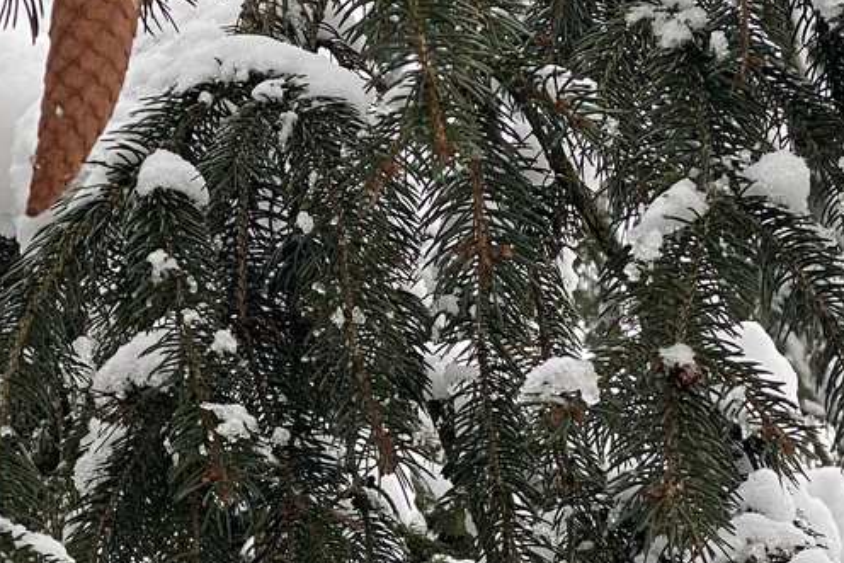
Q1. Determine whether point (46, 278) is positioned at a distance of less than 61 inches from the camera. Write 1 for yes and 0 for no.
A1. 1

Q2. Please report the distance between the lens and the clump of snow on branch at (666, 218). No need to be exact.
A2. 31 inches.

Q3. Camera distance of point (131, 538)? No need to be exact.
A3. 34 inches.

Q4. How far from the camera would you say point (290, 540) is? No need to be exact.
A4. 32 inches.

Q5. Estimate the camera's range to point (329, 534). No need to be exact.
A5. 32 inches.

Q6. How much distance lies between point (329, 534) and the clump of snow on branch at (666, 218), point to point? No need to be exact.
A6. 8 inches.

